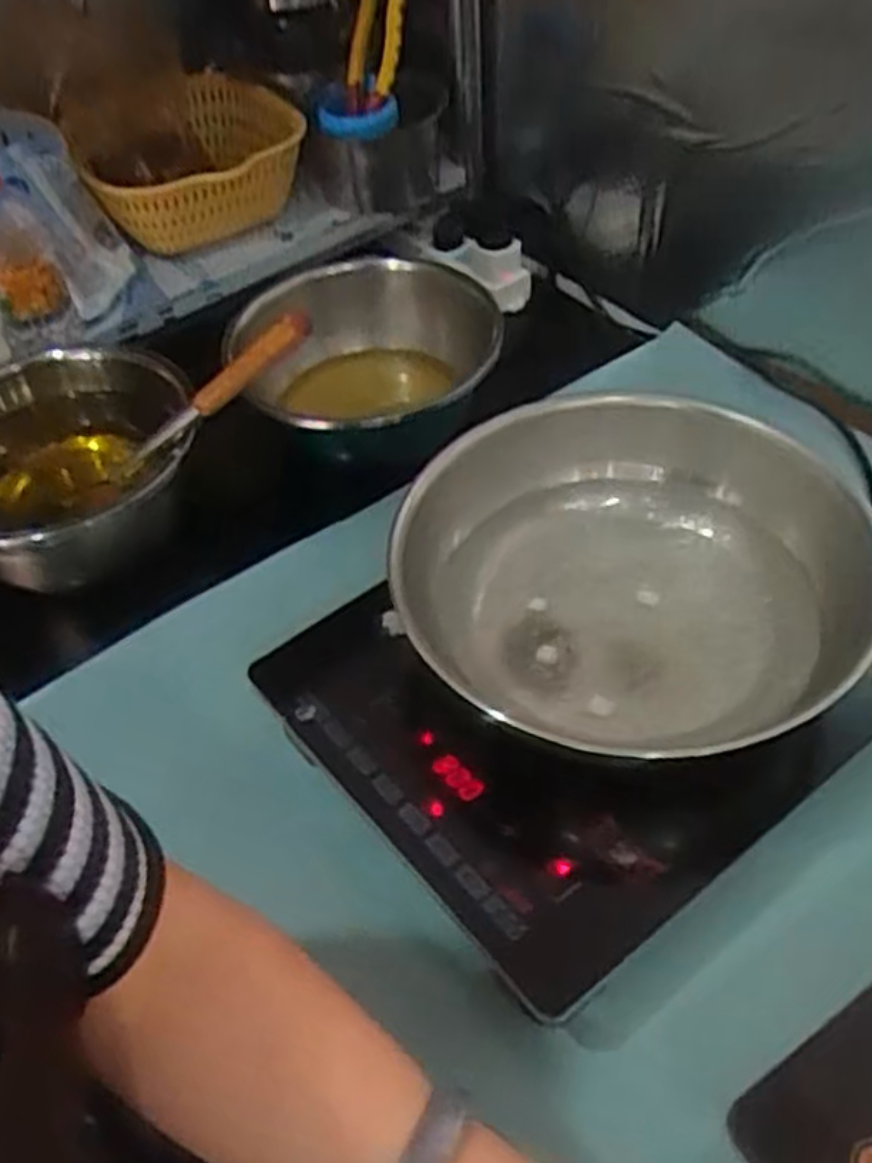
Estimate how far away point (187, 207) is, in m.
0.973
